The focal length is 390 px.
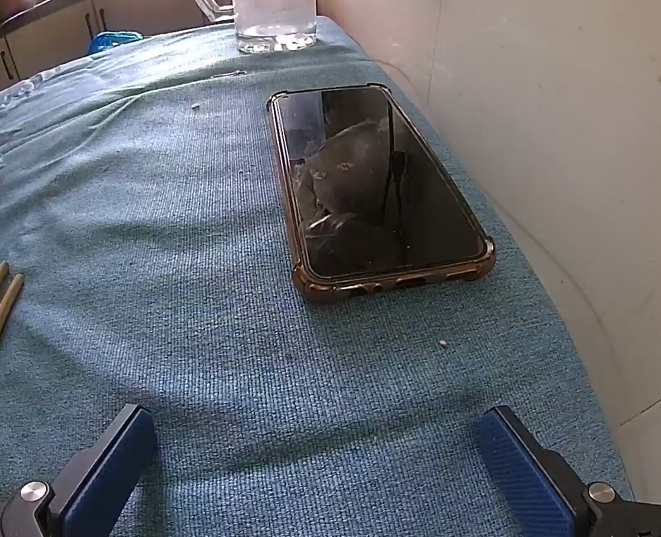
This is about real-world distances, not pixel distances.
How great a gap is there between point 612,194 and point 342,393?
9.65 inches

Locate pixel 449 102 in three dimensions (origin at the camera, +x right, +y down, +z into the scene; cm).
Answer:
(14.4, -20.3, 42.5)

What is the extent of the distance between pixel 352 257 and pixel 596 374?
257mm

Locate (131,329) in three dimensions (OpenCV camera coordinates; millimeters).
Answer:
(-73, 22, 128)

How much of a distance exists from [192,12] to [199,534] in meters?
1.396

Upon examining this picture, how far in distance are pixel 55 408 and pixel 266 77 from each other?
0.847ft

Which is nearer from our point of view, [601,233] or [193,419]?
[193,419]

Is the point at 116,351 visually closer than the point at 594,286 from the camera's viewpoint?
Yes

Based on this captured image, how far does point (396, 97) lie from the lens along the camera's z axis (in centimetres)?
24.3

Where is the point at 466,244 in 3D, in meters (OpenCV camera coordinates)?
(0.053, -0.010, 0.146)

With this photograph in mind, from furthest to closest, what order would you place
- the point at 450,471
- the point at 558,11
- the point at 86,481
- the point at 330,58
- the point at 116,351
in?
1. the point at 330,58
2. the point at 558,11
3. the point at 116,351
4. the point at 450,471
5. the point at 86,481

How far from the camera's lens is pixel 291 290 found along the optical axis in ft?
0.462

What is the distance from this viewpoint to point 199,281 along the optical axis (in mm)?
143

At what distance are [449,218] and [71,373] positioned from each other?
160 millimetres

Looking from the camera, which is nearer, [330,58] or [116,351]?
[116,351]

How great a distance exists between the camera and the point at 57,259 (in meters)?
0.149

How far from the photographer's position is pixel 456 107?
413mm

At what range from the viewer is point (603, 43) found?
186mm

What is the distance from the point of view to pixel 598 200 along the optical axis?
9.33 inches

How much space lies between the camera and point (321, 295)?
13.4 cm

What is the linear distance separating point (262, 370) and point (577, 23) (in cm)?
31.2

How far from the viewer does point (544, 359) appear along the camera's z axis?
0.400 ft

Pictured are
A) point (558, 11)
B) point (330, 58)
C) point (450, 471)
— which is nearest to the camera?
point (450, 471)
